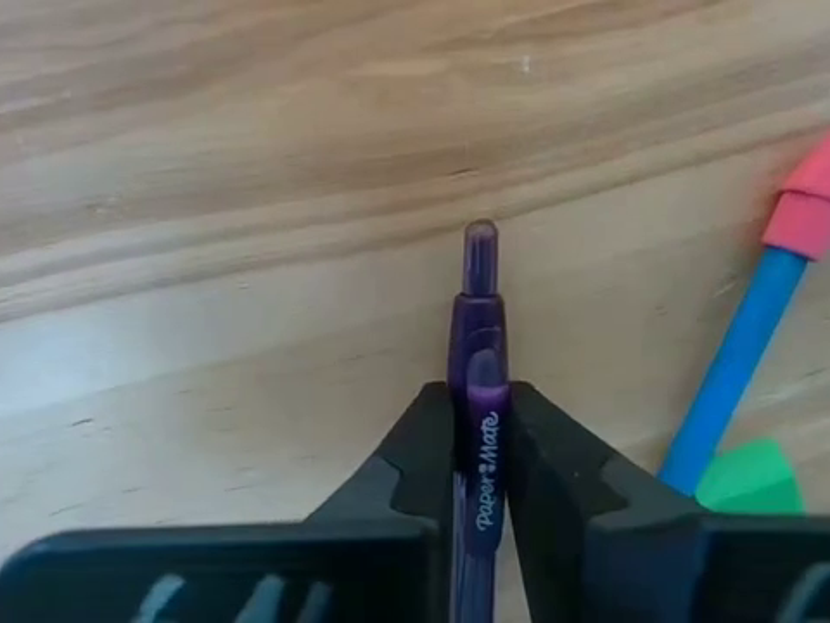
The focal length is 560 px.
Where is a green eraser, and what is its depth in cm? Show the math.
Pixel: (756, 476)
Edge pixels: (705, 474), (795, 477)
Apparent size = √((795 - 705)² + (477 - 474)²) = 90 px
True size ≈ 1.9 cm
Distance = focal length · true size / apparent size = 560 · 1.9 / 90 = 11.8 cm
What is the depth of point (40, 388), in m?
0.11
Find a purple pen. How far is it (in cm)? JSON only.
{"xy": [479, 371], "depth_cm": 9.5}
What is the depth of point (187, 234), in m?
0.10
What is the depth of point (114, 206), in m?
0.10
